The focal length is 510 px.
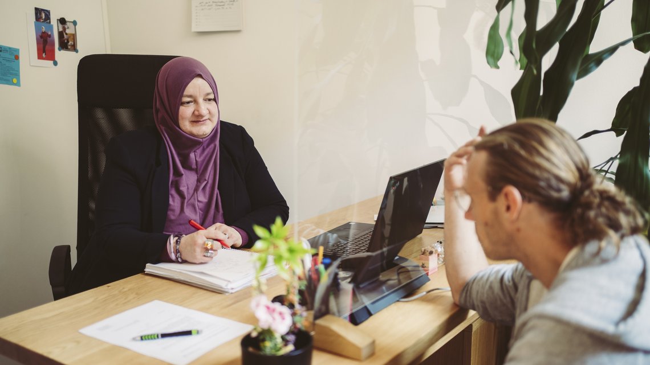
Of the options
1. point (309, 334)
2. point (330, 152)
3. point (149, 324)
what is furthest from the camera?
point (330, 152)

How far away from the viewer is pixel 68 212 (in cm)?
246

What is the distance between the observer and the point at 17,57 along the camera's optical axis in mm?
2141

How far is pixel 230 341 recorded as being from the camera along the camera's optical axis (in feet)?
2.93

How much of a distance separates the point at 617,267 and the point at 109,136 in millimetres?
1744

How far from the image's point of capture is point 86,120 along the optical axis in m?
1.87

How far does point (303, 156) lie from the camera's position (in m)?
1.38

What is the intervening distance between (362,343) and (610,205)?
42cm

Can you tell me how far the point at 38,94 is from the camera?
226 centimetres

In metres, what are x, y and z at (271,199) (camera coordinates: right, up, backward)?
(-0.20, -0.06, -1.84)

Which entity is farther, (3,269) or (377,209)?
(3,269)

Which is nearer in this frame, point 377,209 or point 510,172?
point 510,172

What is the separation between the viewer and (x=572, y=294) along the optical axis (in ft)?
2.11

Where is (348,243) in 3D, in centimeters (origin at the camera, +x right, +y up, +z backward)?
(6, -16, -133)

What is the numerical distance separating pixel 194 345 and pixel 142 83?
4.30 ft

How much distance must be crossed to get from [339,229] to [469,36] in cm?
85

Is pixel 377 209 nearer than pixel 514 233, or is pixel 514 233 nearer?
pixel 514 233

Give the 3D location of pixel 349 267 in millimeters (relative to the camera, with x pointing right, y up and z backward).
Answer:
(47, -165, -984)

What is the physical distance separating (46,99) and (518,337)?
2.27 meters

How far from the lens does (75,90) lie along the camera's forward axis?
2412 millimetres

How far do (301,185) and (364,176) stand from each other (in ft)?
0.63

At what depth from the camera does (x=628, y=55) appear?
5.53 ft

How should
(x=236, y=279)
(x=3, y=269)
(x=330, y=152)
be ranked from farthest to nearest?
(x=3, y=269) → (x=330, y=152) → (x=236, y=279)
